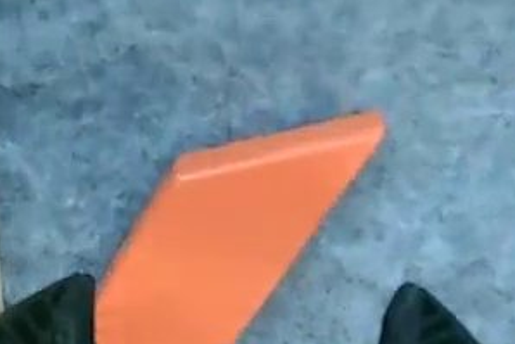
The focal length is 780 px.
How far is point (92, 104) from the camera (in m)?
0.129
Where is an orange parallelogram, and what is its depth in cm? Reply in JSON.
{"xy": [237, 208], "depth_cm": 12.7}
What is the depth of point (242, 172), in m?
0.124
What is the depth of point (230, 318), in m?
0.136
